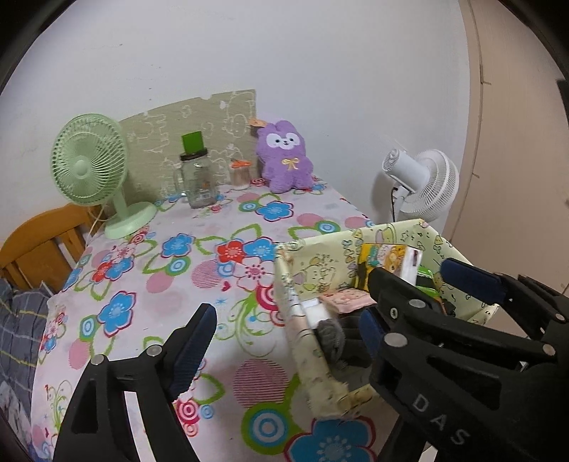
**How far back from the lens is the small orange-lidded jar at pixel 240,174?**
Somewhere near 55.4 centimetres.

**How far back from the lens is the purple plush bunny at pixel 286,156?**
Somewhere near 52.1 centimetres.

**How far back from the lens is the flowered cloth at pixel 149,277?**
Somewhere near 31.9 centimetres.

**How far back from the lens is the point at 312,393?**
Somewhere near 11.8 centimetres.

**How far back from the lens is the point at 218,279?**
Somewhere near 31.4 centimetres.

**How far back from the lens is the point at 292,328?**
Somewhere near 14.9 centimetres.

